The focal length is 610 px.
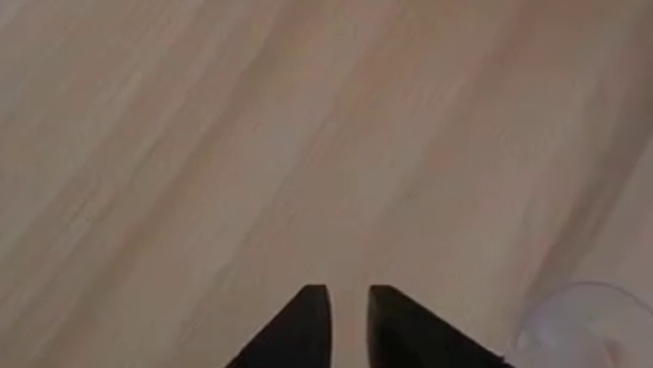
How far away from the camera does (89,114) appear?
0.165 m

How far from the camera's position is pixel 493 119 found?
0.184 m

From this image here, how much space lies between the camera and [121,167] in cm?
16.3

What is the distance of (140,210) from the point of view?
0.161m

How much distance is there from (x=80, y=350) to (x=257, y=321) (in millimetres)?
45

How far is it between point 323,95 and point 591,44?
8.8 cm

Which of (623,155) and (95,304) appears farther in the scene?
(623,155)

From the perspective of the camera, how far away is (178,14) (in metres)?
0.177

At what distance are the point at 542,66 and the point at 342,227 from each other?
0.082 metres

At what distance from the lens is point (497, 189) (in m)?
0.178

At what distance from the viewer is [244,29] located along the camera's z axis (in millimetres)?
179

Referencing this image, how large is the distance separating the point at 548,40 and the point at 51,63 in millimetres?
148

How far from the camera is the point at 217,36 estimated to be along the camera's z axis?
0.177 m

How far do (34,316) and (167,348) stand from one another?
0.112 ft

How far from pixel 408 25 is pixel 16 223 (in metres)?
0.125

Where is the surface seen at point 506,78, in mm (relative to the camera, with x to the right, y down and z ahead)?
(54, -32, 189)

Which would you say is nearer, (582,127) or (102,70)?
(102,70)

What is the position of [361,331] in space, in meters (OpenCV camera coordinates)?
(0.009, 0.039, 0.161)

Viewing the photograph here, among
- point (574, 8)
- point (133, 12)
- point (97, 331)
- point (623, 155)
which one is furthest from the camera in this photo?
point (623, 155)

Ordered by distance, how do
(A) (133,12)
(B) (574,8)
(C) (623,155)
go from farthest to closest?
(C) (623,155), (B) (574,8), (A) (133,12)

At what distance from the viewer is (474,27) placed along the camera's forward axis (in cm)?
19.2

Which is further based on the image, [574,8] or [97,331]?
[574,8]

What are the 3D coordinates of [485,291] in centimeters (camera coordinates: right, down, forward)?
(4.4, 3.0, 16.9)
